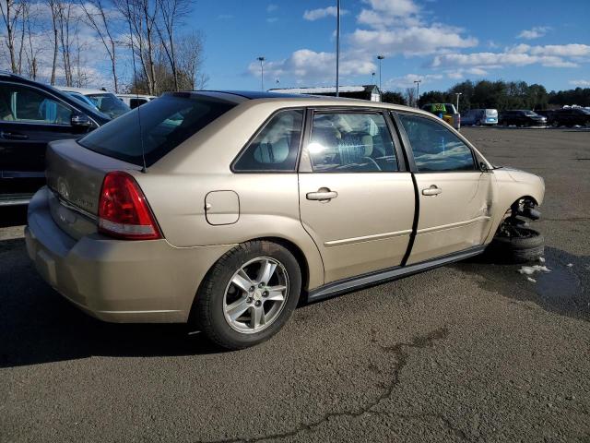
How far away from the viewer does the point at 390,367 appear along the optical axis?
2963 millimetres

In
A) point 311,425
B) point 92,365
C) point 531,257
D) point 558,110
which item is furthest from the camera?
point 558,110

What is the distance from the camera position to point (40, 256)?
117 inches

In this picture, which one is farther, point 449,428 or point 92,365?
point 92,365

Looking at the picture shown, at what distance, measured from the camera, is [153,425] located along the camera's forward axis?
2.36 m

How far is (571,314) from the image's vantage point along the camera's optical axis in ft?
12.5

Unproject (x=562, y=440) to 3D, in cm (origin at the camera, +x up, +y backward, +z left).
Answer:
(-106, -236, -129)

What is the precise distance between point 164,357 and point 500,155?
15678mm

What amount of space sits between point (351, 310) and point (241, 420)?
60.4 inches

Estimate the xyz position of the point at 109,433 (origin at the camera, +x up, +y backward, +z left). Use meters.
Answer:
(-1.00, -2.30, 0.87)

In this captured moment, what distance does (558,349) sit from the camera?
3.23 m

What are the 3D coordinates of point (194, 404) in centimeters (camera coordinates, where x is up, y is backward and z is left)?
(-95, -254, 52)

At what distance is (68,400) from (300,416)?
1213mm

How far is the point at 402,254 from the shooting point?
149 inches

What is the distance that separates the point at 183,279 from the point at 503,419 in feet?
6.02

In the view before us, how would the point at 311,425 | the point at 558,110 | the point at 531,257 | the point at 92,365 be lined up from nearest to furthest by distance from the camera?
the point at 311,425
the point at 92,365
the point at 531,257
the point at 558,110

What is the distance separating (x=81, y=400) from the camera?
2.55 meters

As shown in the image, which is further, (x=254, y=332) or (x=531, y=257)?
(x=531, y=257)

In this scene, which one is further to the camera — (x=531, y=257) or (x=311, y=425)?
(x=531, y=257)

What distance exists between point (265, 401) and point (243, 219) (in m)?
1.01

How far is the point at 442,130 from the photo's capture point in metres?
4.22

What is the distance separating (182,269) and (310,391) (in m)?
0.97

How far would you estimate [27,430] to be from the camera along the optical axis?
2.30 metres
